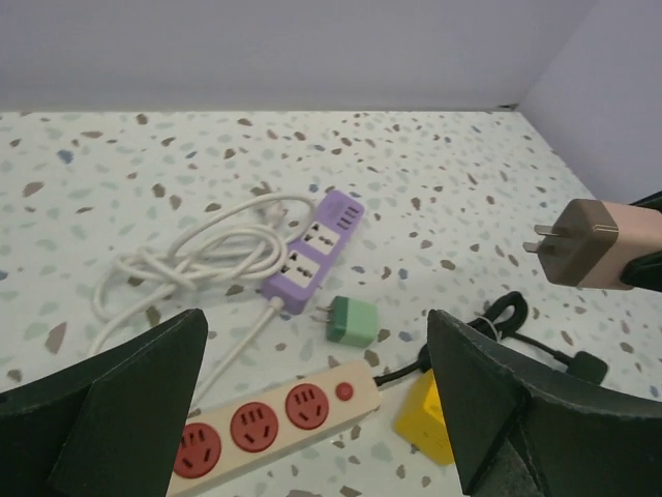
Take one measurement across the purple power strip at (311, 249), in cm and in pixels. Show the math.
Real size ≈ 4.7 cm
Endpoints: (295, 239), (332, 262)
Apparent size = √((332 − 295)² + (262 − 239)²) = 44 px
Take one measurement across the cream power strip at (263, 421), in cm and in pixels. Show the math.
Real size ≈ 4.9 cm
Endpoints: (253, 397), (278, 456)
Apparent size = √((278 − 253)² + (456 − 397)²) = 64 px
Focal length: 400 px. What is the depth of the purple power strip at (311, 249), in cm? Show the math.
Distance from the camera = focal length × real size ÷ apparent size = 400 × 4.7 ÷ 44 = 42.7 cm
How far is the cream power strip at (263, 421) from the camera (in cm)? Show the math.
Distance from the camera = focal length × real size ÷ apparent size = 400 × 4.9 ÷ 64 = 30.6 cm
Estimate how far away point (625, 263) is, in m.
0.19
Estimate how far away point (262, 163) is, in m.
0.52
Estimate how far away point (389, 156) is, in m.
0.60
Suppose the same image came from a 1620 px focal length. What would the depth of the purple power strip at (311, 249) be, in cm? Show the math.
Distance from the camera = focal length × real size ÷ apparent size = 1620 × 4.7 ÷ 44 = 173.0 cm
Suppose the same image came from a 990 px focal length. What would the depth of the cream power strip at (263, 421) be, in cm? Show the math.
Distance from the camera = focal length × real size ÷ apparent size = 990 × 4.9 ÷ 64 = 75.8 cm
